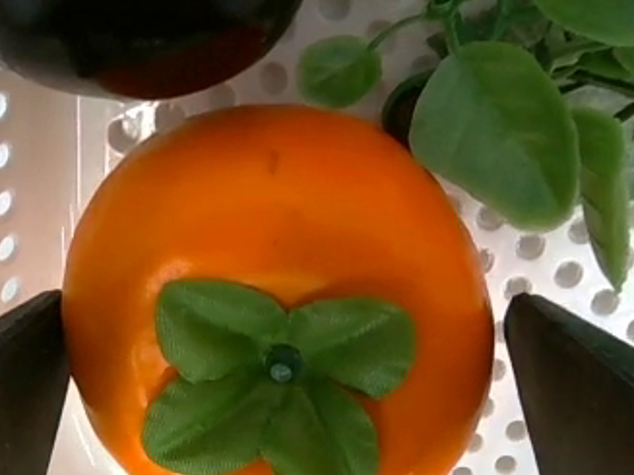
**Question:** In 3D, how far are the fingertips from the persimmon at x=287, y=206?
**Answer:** 4.1 cm

